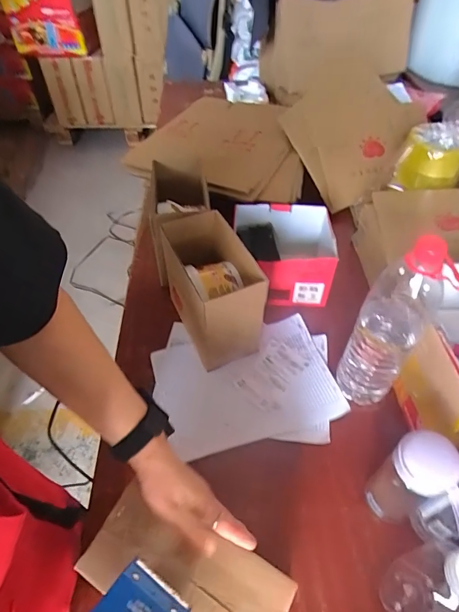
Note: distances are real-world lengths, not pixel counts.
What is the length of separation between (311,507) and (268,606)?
199mm

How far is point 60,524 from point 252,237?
0.599 m

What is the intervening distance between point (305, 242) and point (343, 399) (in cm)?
34.6

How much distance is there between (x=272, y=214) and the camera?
2.629 feet

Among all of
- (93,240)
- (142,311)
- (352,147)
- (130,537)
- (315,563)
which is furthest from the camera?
(93,240)

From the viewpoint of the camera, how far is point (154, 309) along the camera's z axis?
2.588ft

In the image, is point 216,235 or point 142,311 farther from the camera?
point 142,311

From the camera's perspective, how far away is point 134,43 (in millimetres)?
2094

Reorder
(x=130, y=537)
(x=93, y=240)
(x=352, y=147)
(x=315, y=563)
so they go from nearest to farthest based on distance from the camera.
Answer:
(x=130, y=537) → (x=315, y=563) → (x=352, y=147) → (x=93, y=240)

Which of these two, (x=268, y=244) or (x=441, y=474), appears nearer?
(x=441, y=474)

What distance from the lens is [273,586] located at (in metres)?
0.369

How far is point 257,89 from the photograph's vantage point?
125.2 centimetres

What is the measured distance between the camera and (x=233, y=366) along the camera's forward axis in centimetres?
68.7

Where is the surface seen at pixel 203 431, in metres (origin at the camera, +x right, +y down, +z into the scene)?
(-0.041, 0.198, 0.611)

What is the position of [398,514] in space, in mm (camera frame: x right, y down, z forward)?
(232, 285, 528)

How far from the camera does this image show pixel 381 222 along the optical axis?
836mm

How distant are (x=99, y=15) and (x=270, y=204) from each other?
202.4 centimetres

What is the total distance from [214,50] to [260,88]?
0.421m

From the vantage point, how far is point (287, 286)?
29.46 inches

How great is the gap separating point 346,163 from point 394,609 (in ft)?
2.999

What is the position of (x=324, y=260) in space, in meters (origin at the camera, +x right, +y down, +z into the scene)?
(0.168, -0.080, 0.682)

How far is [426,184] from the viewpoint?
0.822 metres
